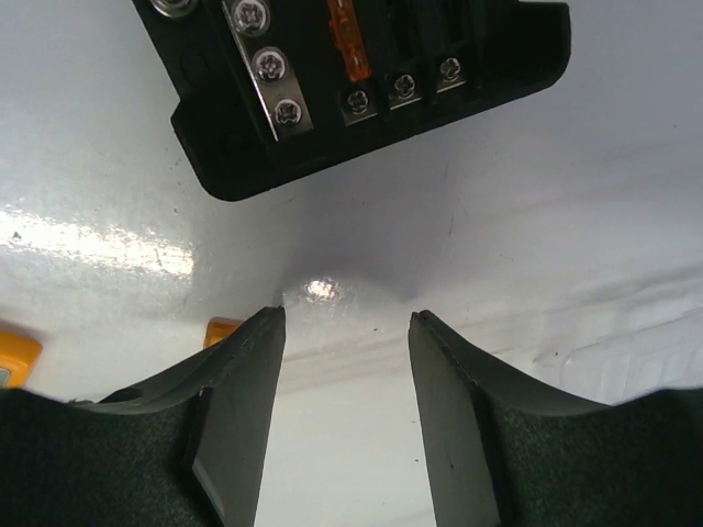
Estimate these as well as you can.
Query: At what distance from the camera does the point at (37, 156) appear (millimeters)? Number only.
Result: 114
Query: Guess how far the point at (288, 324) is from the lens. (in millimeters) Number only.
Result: 154
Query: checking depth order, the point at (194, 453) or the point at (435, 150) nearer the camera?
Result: point at (194, 453)
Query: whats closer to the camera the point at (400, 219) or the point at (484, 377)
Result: point at (484, 377)
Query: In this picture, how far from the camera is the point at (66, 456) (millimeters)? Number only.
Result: 41
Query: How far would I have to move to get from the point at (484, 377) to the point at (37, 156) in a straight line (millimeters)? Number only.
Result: 125
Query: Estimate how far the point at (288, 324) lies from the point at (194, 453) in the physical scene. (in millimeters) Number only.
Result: 89
